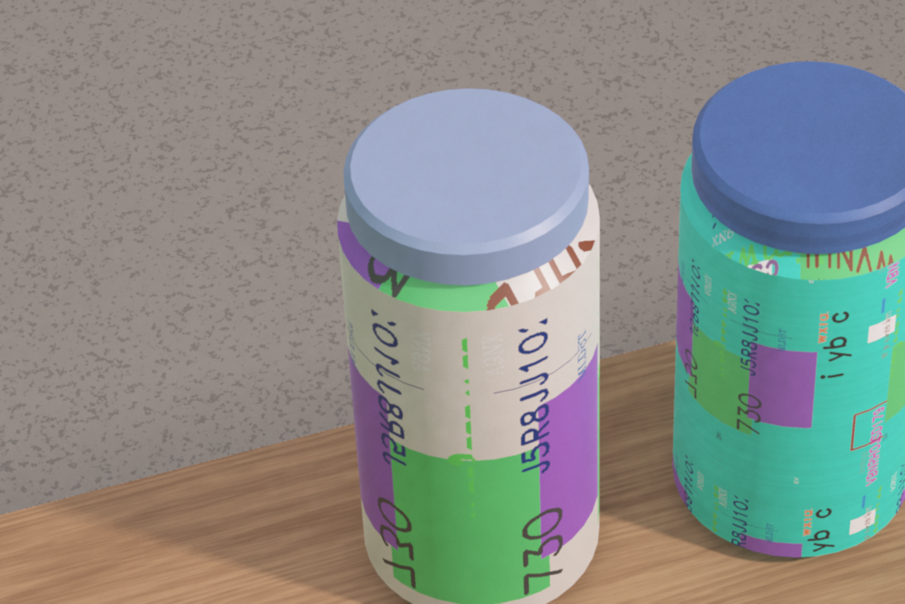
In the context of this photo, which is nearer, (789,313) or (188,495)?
(789,313)

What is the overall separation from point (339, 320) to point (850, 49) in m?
0.526

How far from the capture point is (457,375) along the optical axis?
0.766 m

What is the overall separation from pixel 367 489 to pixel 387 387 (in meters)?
0.058

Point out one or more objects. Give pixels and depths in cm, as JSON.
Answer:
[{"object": "jar", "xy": [474, 347], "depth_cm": 75.8}]

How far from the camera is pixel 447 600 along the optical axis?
835mm

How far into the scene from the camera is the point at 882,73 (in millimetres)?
2407

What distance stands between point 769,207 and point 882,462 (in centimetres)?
11.0

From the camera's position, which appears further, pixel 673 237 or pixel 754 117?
pixel 673 237

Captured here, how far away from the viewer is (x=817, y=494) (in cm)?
83.2

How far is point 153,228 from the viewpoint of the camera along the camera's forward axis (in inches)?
90.73

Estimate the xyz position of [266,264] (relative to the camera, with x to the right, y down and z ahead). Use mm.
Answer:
(-147, -30, 2270)

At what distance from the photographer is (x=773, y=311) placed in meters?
0.781

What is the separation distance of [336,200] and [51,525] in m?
1.450

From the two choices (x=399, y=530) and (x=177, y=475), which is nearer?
(x=399, y=530)

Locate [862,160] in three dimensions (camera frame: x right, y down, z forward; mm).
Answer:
(111, -38, 773)

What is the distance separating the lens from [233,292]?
2249mm

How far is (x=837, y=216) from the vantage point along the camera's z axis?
0.759 meters
